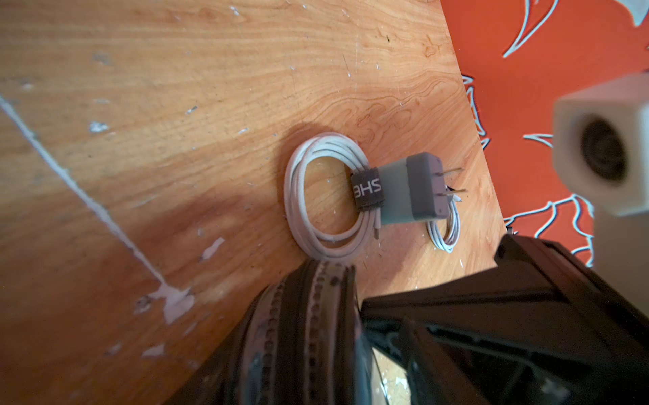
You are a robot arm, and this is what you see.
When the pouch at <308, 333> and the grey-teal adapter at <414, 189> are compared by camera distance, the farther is the grey-teal adapter.
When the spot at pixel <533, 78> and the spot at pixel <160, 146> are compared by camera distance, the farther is the spot at pixel <533, 78>.
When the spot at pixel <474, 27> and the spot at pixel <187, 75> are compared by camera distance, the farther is the spot at pixel <474, 27>.
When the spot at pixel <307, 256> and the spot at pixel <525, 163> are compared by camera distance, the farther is the spot at pixel <525, 163>.
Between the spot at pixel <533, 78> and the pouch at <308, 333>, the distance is 617 millimeters.
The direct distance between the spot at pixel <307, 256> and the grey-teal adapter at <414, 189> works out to 79 millimeters.
